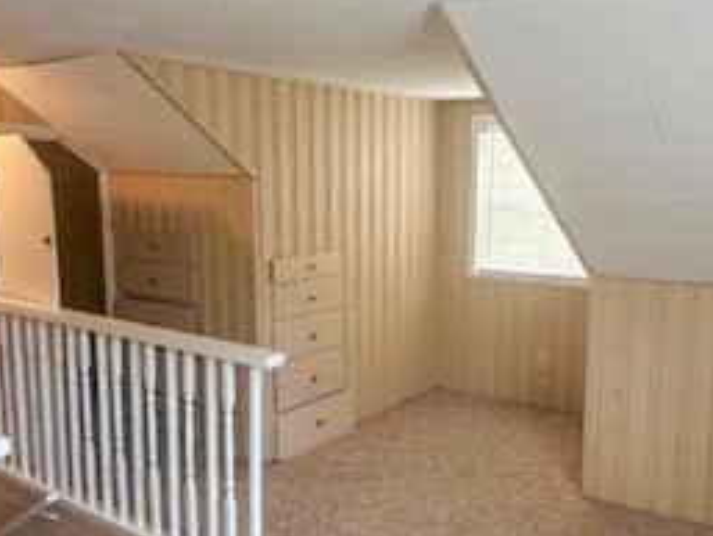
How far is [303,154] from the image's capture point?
160 inches

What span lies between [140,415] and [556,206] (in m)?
1.89

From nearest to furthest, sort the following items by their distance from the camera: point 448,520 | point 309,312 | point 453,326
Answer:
point 448,520 < point 309,312 < point 453,326

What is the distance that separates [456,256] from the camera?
16.7ft

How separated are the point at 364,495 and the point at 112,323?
1390 millimetres

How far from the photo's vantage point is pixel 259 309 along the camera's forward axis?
12.7 ft

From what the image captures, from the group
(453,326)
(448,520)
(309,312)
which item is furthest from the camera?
(453,326)

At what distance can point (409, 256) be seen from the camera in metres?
4.91

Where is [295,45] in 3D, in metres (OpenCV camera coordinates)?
(-0.23, -0.87, 2.96)

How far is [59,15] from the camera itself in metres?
2.57

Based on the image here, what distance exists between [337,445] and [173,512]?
138 cm

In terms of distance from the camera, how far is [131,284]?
4.52 meters

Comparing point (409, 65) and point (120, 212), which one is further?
point (120, 212)

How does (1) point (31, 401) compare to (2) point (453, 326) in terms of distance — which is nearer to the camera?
(1) point (31, 401)

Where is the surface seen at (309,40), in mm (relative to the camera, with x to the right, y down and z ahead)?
(-166, -853, 2829)

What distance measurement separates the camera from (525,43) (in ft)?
7.31

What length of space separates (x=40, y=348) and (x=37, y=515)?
752 millimetres

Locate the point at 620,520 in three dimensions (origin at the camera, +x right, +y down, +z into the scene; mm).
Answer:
(1183, 1128, 3223)

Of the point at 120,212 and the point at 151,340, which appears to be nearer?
the point at 151,340

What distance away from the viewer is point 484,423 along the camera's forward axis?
451cm

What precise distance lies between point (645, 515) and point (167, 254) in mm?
2835

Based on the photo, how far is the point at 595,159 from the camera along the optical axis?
261cm

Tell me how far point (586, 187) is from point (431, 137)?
2.32 meters
